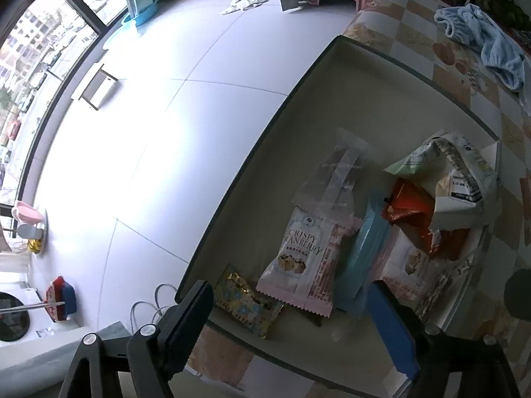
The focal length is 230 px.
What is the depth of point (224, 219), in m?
0.172
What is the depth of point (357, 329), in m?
0.175
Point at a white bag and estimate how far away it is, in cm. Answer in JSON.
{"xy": [454, 178], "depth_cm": 13.0}
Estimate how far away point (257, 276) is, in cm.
18.3
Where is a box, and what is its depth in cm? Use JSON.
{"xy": [388, 93], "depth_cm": 19.7}
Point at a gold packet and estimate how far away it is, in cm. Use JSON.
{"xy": [245, 305], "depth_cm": 17.9}
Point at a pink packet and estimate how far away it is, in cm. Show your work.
Position in the image: (306, 259)
Edge pixels: (291, 304), (325, 219)
Size in the image = sqrt((325 - 291)**2 + (304 - 219)**2) = 92 px
Real size ~ 7.2 cm
Distance from the camera = focal length * real size / size in the image = 230 * 7.2 / 92 = 18.0 cm
